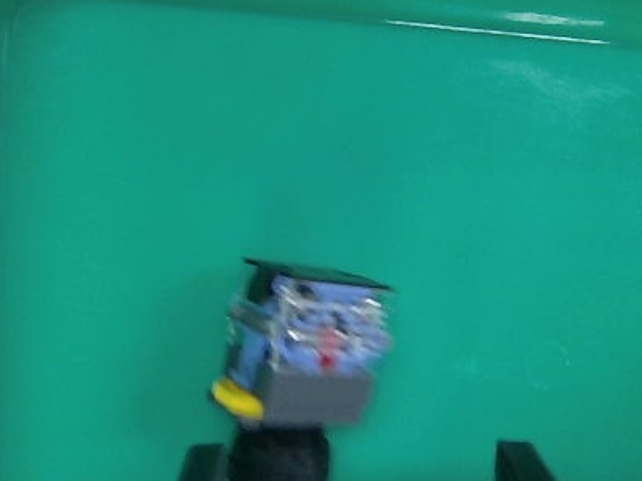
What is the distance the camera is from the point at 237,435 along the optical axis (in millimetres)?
195

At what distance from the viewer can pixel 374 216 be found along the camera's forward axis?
230 mm

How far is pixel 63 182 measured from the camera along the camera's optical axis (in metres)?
0.205

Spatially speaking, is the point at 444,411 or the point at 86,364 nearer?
the point at 86,364

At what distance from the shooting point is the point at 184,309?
8.54 inches

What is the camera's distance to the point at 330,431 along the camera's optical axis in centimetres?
23.2

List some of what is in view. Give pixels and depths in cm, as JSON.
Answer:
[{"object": "teal-green tray", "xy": [625, 150], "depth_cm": 25.2}]

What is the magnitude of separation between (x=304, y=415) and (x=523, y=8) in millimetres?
135

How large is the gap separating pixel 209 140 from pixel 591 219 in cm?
13.0

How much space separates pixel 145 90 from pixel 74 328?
0.070 metres

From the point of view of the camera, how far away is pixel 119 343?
213mm

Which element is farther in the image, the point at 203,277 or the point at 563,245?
the point at 563,245

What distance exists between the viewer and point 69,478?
213 mm

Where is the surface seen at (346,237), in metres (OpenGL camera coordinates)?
(0.008, 0.001, -0.228)

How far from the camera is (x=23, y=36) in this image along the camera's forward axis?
0.198 meters

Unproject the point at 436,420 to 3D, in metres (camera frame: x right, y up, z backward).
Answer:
(0.037, -0.058, -0.242)

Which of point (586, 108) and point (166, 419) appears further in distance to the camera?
point (586, 108)

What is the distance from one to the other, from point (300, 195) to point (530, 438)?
11.4cm
